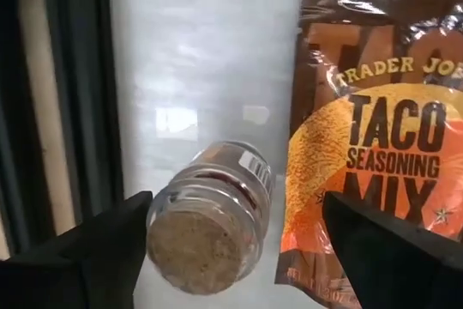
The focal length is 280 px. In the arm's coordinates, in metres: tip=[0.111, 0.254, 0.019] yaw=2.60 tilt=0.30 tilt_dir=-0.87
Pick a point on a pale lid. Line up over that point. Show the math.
Pale lid: at (207, 227)
Where the gripper would land: (241, 205)
Gap right in the picture ≈ -0.004 m
Gap up in the picture ≈ 0.007 m, ignoring height (the point only appears below the landing spot because of the viewpoint)
Picture right, in the arm's axes = (cos(yaw), sin(yaw)) = (cos(2.60), sin(2.60)) = (-0.857, 0.516)
Picture up, in the arm's axes = (-sin(yaw), cos(yaw)) = (-0.516, -0.857)
Move = gap right × picture right + gap up × picture up = -0.004 × (-0.857, 0.516) + 0.007 × (-0.516, -0.857) = (0.000, -0.008) m
Goal = tip + move = (0.111, 0.254) + (0.000, -0.008) = (0.111, 0.246) m
Distance to move = √(0.000² + (-0.008)²) = 0.008 m
Lined up before the move (within 0.02 m)? 0.008 < 0.02, so yes
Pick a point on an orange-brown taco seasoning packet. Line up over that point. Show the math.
Orange-brown taco seasoning packet: at (386, 154)
Where the gripper would land: (241, 205)
Gap right in the picture ≈ 0.052 m
Gap up in the picture ≈ 0.020 m
Picture right, in the arm's axes = (cos(yaw), sin(yaw)) = (cos(2.60), sin(2.60)) = (-0.857, 0.516)
Picture up, in the arm's axes = (-sin(yaw), cos(yaw)) = (-0.516, -0.857)
Move = gap right × picture right + gap up × picture up = 0.052 × (-0.857, 0.516) + 0.020 × (-0.516, -0.857) = (-0.055, 0.010) m
Goal = tip + move = (0.111, 0.254) + (-0.055, 0.010) = (0.056, 0.264) m
Distance to move = √((-0.055)² + 0.010²) = 0.056 m
Lined up before the move (within 0.02 m)? 0.056 ≥ 0.02, so no
